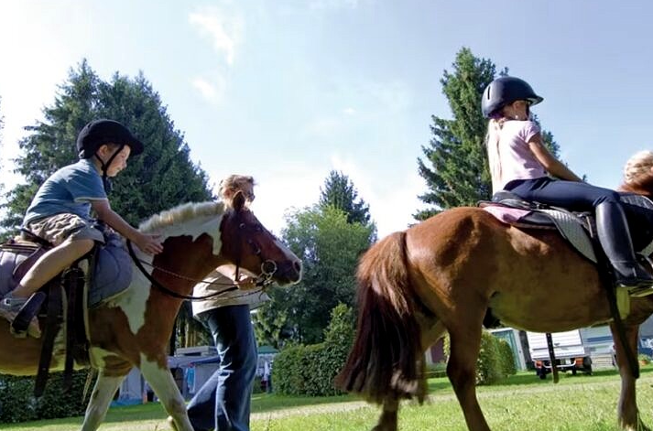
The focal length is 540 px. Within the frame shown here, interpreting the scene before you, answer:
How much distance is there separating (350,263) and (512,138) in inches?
1719

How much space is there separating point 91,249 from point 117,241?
1.21 ft

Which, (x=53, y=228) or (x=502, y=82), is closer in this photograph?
(x=53, y=228)

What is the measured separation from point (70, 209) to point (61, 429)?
11.2m

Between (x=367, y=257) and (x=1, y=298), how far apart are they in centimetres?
272

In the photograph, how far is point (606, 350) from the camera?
1002 inches

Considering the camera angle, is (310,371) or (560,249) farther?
(310,371)

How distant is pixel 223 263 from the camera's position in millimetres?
4792

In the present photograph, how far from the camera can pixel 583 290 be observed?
13.6 feet

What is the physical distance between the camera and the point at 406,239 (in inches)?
166

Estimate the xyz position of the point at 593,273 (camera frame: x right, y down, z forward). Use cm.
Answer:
(204, 44, 414)

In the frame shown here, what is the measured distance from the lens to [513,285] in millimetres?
4007

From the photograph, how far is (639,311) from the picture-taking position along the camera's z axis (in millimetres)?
4750

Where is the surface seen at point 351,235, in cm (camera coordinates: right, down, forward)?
(233, 187, 5104)

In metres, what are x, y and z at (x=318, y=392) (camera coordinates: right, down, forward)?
(-0.31, 6.73, 20.97)

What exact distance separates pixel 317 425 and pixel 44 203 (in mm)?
5161

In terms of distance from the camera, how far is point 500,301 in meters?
4.04

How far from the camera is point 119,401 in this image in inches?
1166

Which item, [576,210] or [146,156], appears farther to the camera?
[146,156]

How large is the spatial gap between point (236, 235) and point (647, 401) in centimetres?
640

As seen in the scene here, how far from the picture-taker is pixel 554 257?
13.4ft

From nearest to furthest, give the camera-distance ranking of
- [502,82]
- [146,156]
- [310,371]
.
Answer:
[502,82] < [310,371] < [146,156]

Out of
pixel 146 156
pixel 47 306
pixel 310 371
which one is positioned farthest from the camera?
pixel 146 156
